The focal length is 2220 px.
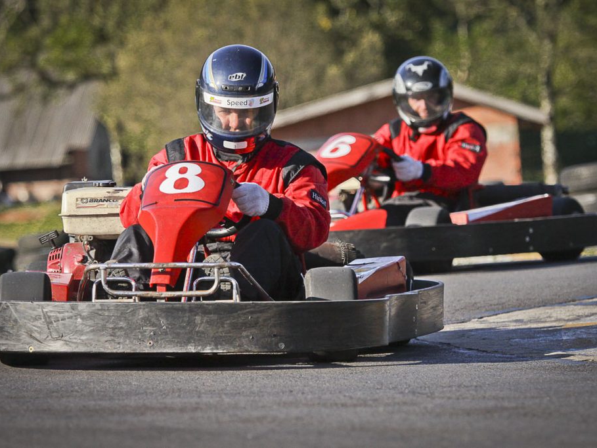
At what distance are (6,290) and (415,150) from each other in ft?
33.3

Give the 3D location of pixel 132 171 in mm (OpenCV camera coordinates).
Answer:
(-5933, -1895, 79512)

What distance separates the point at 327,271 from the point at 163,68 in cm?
5362

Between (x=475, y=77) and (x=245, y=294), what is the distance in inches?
2393

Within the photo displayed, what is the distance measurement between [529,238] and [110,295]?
356 inches

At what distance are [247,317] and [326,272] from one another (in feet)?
2.80

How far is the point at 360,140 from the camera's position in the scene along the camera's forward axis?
16.4m

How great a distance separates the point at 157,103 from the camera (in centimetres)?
6276

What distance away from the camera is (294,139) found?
4925cm

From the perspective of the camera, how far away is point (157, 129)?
64133mm

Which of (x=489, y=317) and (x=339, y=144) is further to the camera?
(x=339, y=144)

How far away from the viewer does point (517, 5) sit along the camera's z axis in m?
57.7

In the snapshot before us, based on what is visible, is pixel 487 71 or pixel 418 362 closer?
pixel 418 362

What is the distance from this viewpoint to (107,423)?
6.20 m

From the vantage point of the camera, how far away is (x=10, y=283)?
8.72 meters

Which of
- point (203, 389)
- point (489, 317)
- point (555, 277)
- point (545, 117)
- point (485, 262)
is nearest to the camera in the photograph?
point (203, 389)

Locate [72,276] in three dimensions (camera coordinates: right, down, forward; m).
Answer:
(-0.95, 0.22, 9.36)

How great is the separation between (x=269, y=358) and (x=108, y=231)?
1788mm

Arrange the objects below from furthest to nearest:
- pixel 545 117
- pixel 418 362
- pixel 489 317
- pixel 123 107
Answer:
1. pixel 123 107
2. pixel 545 117
3. pixel 489 317
4. pixel 418 362

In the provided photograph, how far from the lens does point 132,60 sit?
212 feet

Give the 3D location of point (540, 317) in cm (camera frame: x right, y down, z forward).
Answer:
(131, 51, 1201)

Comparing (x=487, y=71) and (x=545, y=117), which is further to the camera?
(x=487, y=71)

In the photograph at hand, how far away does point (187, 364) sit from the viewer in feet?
29.2
